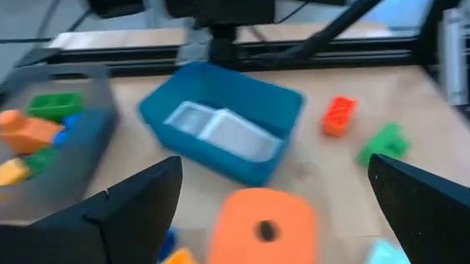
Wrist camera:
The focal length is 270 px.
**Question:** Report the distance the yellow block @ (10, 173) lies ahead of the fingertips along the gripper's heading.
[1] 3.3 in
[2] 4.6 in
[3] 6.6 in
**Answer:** 3

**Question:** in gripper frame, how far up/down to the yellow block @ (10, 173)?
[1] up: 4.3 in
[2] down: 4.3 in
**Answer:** 2

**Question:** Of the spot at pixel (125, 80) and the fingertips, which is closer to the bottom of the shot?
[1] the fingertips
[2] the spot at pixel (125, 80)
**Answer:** 1

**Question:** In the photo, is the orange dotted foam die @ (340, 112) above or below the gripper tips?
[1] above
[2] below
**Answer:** 1

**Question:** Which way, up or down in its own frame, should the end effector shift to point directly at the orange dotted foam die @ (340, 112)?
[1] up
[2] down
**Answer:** 2

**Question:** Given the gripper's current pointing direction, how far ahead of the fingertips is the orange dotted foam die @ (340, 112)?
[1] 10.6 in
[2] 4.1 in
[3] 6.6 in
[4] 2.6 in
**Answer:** 1

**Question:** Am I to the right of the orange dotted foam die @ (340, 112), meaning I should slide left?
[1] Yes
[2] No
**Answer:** 2

